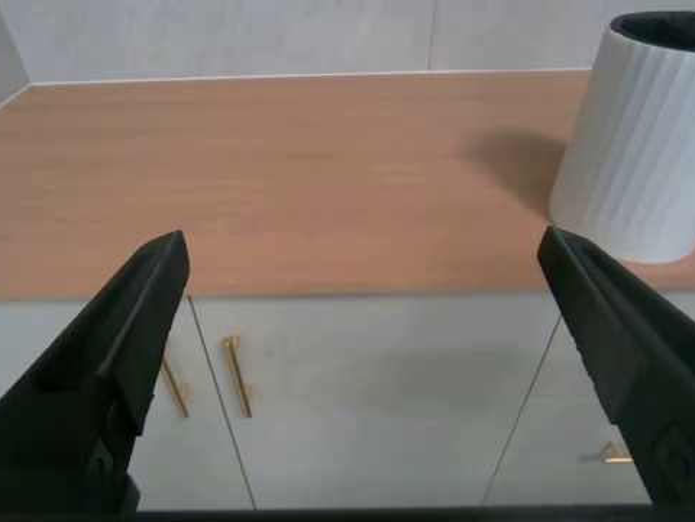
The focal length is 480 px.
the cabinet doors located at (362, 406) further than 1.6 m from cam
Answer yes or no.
no
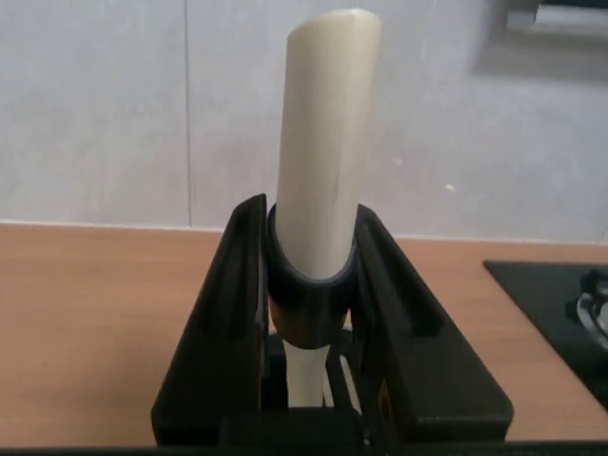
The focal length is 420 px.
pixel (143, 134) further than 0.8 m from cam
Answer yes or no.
no
